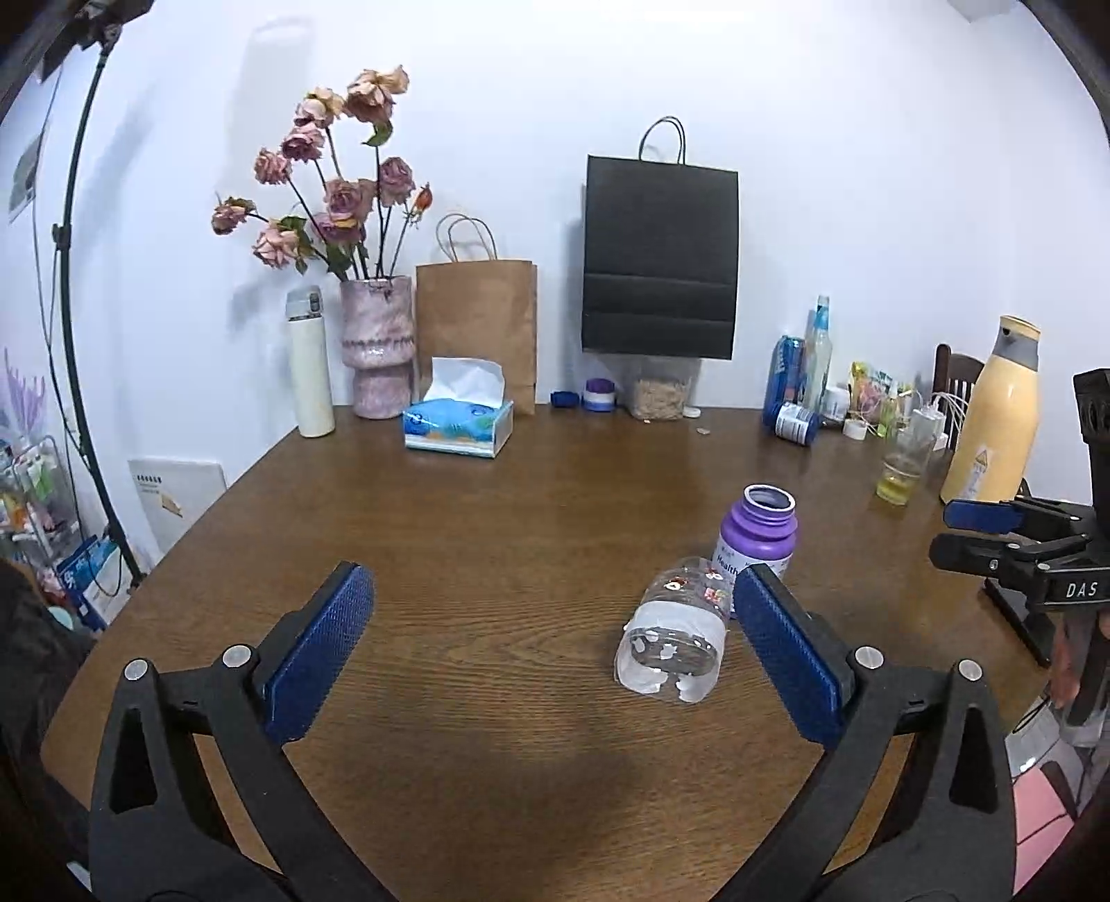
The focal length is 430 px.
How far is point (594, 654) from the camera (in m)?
0.271
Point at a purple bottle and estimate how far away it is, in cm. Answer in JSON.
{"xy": [761, 524], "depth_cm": 27.6}
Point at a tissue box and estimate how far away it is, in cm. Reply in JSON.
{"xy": [456, 427], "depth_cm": 55.0}
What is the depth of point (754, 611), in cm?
9.4
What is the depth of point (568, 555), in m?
0.377
